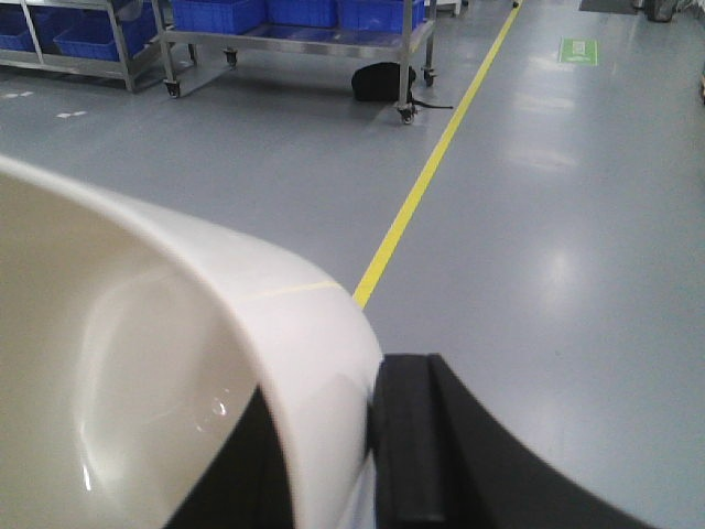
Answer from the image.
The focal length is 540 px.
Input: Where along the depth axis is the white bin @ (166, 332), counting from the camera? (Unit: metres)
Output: That's 0.188 m.
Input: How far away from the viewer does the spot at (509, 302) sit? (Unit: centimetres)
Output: 166.7 cm.
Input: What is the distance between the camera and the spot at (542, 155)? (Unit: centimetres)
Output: Around 251.7 cm.
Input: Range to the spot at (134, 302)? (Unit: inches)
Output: Roughly 7.5 in.
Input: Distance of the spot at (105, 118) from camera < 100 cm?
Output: Nope
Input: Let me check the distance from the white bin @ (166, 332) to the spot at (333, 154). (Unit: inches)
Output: Around 94.3 in.
